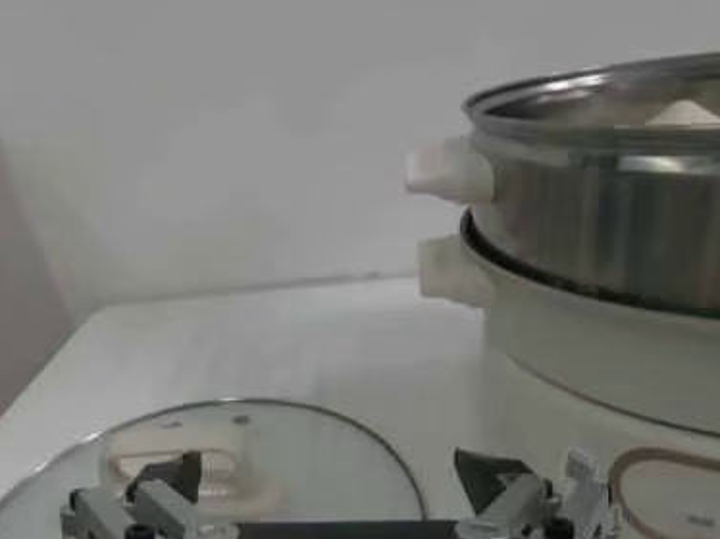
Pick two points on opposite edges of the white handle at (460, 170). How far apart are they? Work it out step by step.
True span ≈ 4.4 cm
Opposite edges: (407, 170), (491, 170)
Span in pixels = 491 − 407 = 84 px
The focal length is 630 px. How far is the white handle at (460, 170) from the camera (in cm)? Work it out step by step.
Distance from the camera = focal length × true span ÷ span in pixels = 630 × 4.4 ÷ 84 = 33.0 cm
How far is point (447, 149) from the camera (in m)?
0.353
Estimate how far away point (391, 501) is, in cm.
38.0
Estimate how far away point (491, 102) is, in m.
0.400
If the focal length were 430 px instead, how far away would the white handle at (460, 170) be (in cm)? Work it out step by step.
Distance from the camera = focal length × true span ÷ span in pixels = 430 × 4.4 ÷ 84 = 22.5 cm
